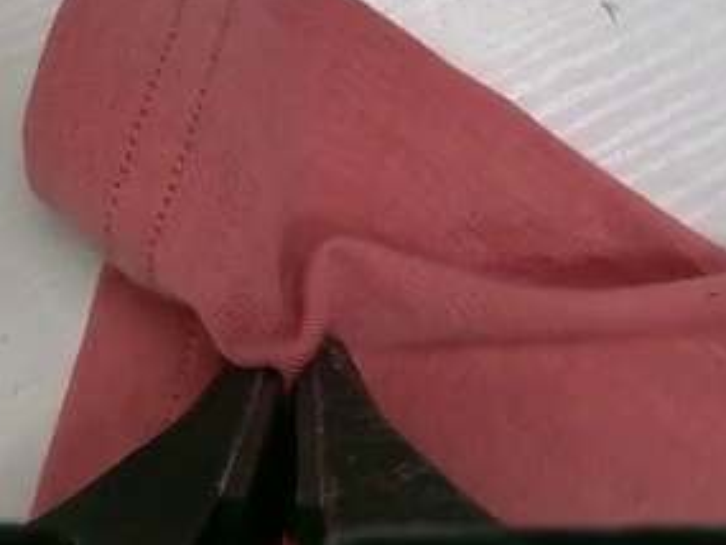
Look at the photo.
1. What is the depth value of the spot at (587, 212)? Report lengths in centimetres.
Roughly 14.9 cm from the viewpoint.
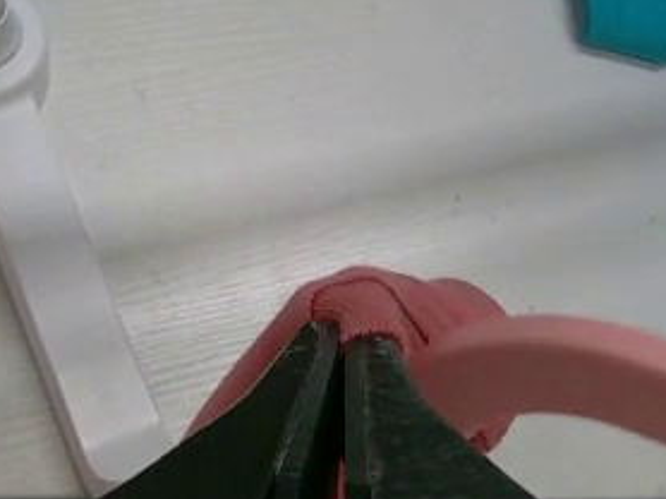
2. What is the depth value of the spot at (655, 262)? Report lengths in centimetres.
Roughly 43.7 cm from the viewpoint.
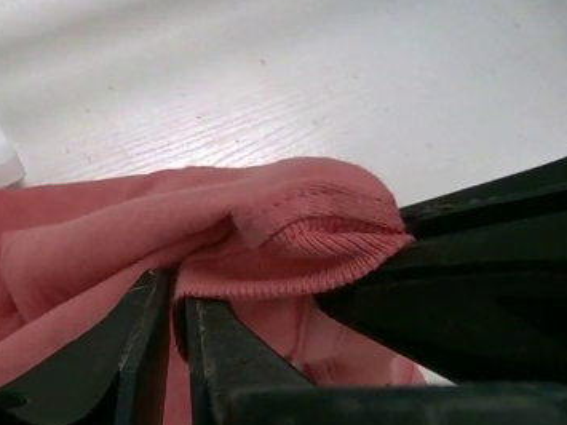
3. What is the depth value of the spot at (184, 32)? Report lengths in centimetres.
Roughly 40.2 cm from the viewpoint.
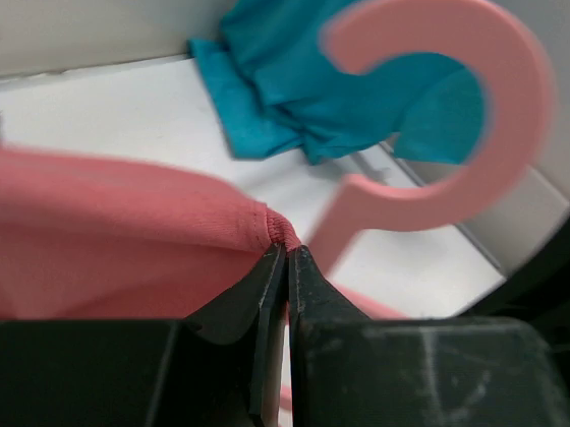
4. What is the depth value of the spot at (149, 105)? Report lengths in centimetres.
Roughly 61.7 cm from the viewpoint.
